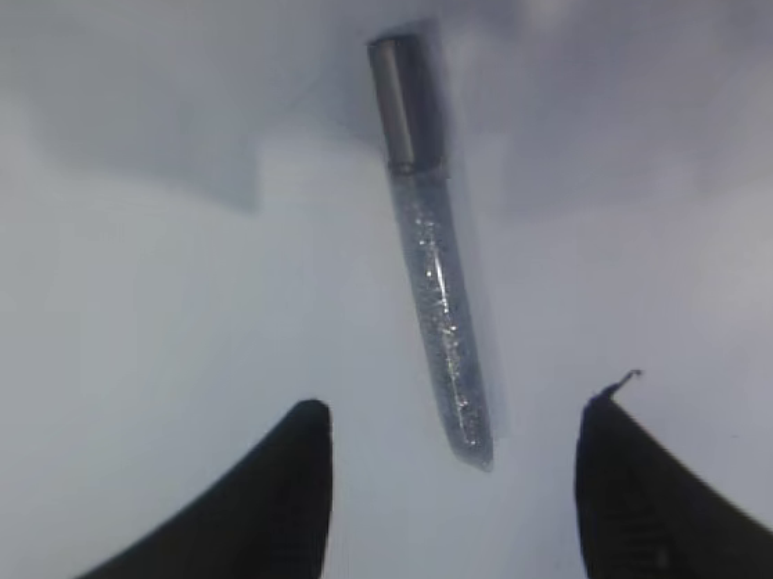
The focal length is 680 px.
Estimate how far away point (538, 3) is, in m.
0.175
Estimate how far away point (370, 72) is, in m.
0.172
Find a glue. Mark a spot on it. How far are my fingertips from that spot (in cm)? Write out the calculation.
Where the fingertips would meet: pixel (455, 446), depth: about 12.0 cm
Glue: pixel (435, 304), depth: about 18.8 cm
Forward = object depth - fingertip depth = 18.8 - 12.0 = 6.8 cm
Right of the fingertips: about -0.4 cm
Down from the fingertips: about -2.2 cm
Straight-line distance = sqrt(forward^2 + right^2 + down^2) = sqrt(6.8^2 + (-0.4)^2 + (-2.2)^2) = 7.2 cm
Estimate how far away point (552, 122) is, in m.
0.186
